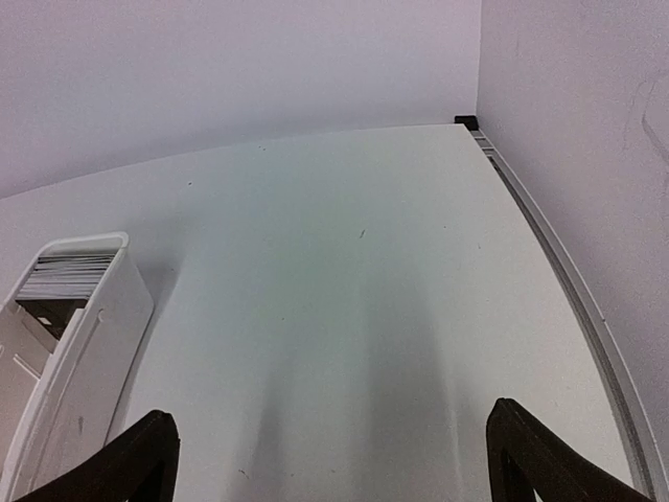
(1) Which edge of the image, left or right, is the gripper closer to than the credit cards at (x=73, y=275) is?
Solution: Right.
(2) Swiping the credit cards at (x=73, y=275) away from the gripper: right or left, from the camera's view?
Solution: Left.
